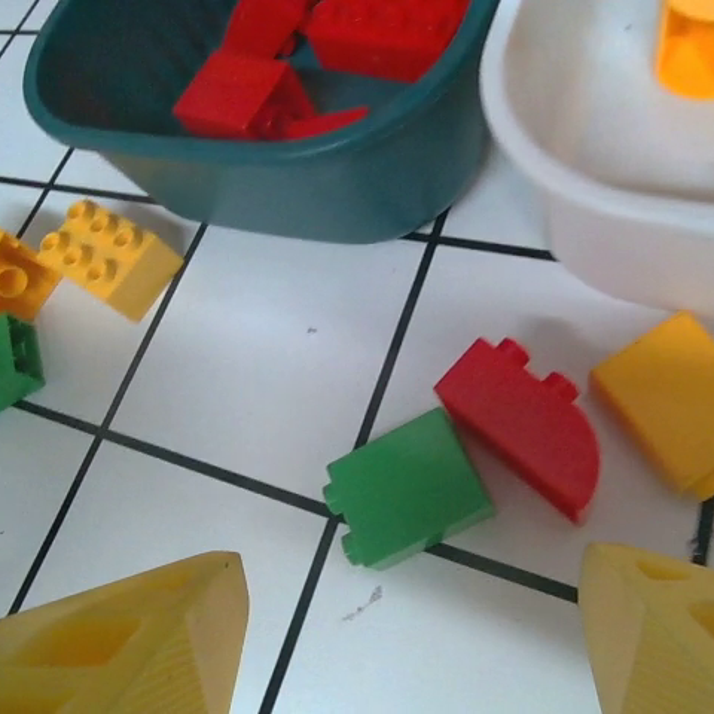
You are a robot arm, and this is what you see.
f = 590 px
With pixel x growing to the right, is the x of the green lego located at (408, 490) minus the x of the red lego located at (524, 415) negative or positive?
negative
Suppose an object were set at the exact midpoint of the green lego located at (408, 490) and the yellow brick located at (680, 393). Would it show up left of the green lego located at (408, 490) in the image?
no
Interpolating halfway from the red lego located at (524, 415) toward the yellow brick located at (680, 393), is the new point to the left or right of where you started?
right
